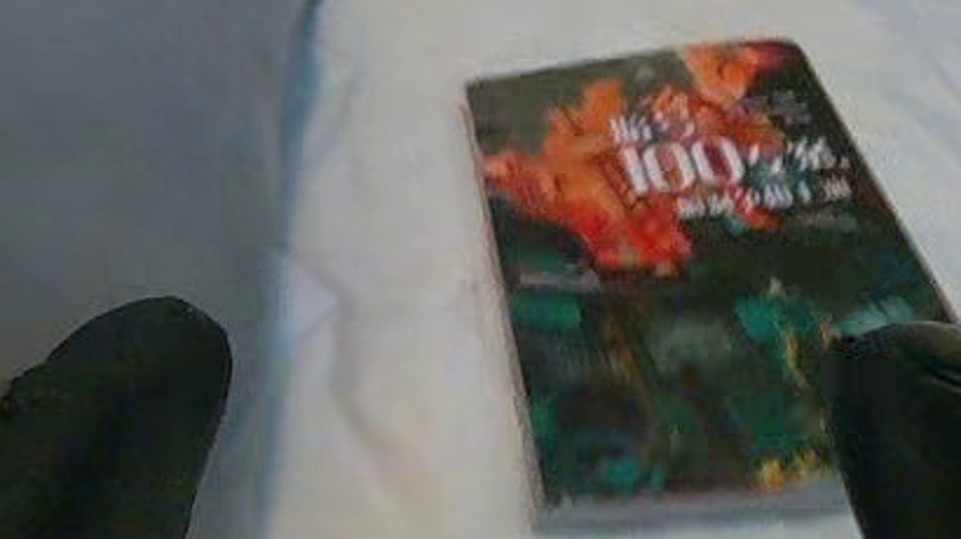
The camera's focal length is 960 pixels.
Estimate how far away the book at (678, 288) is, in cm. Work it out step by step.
True span: about 14.1 cm
Opposite edges: (509, 317), (916, 249)
Apparent span = sqrt((916 - 509)^2 + (317 - 249)^2) = 413 px
Depth = focal length * true span / apparent span = 960 * 14.1 / 413 = 32.8 cm
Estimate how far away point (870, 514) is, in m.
0.09
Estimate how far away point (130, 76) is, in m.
0.23
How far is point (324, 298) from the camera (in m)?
0.34
